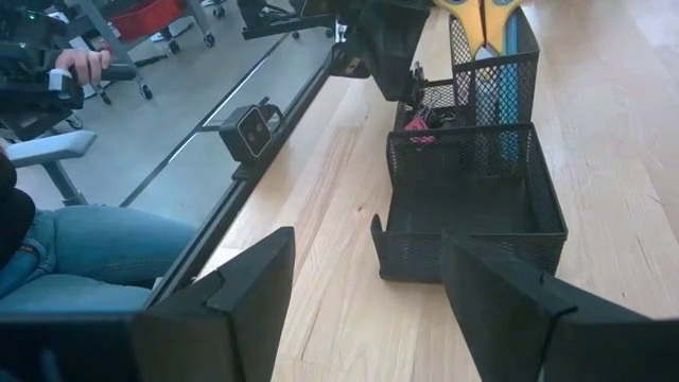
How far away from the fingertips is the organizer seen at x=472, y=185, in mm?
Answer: 191mm
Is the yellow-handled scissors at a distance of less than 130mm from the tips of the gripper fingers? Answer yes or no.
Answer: No
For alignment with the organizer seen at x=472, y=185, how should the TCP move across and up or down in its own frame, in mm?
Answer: Right by 94mm; down by 35mm
